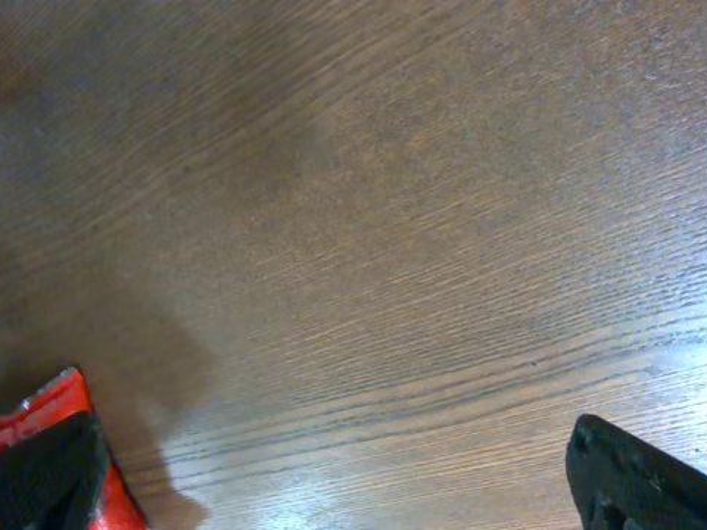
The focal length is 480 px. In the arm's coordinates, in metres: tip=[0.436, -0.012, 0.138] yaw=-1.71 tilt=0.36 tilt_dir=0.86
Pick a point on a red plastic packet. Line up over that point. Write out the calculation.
Red plastic packet: at (62, 399)
Spot straight below the gripper: (426, 268)
Gap right in the picture ≈ -0.236 m
Gap up in the picture ≈ -0.108 m
Picture right, in the arm's axes = (cos(yaw), sin(yaw)) = (cos(-1.71), sin(-1.71)) = (-0.139, -0.990)
Picture up, in the arm's axes = (-sin(yaw), cos(yaw)) = (0.990, -0.139)
Move = gap right × picture right + gap up × picture up = -0.236 × (-0.139, -0.990) + (-0.108) × (0.990, -0.139) = (-0.074, 0.249) m
New position = tip + move = (0.436, -0.012) + (-0.074, 0.249) = (0.362, 0.237) m
Length of the move = √((-0.074)² + 0.249²) = 0.260 m
Lined up before moving (within 0.02 m)? 0.260 ≥ 0.02, so no
